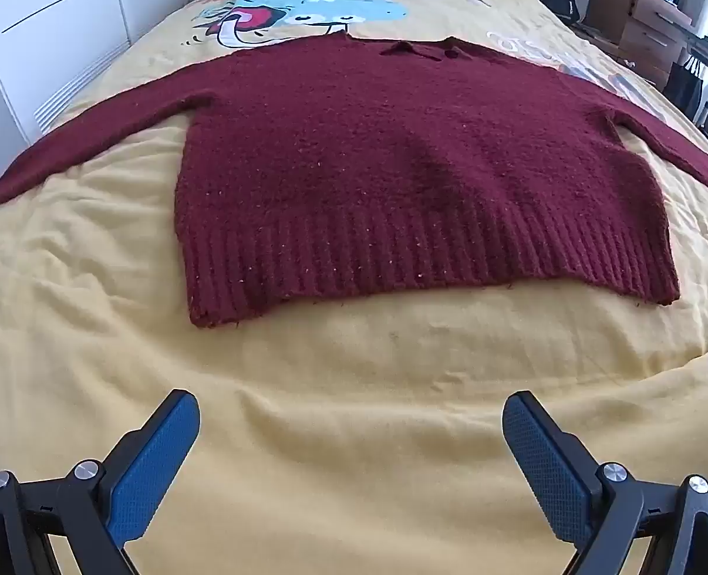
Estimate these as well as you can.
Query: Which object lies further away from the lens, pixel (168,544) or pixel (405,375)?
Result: Pixel (405,375) is more distant.
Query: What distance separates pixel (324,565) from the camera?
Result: Somewhere near 11.9 cm.
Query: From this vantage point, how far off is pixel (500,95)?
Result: The camera is 30.0 cm from pixel (500,95).
